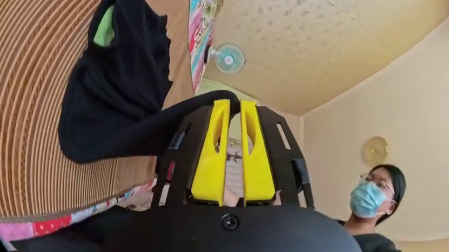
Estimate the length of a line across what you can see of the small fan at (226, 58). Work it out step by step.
True size ≈ 33.8 cm
Edges: (226, 44), (226, 73)
Apparent size = 73 - 44 = 29 px
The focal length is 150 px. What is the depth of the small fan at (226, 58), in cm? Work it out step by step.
Distance = focal length × true size / apparent size = 150 × 33.8 / 29 = 174.8 cm
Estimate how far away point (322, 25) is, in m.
1.37
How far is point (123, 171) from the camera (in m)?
0.39
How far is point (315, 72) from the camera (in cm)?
205.2
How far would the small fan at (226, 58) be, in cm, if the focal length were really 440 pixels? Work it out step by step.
Distance = focal length × true size / apparent size = 440 × 33.8 / 29 = 512.8 cm
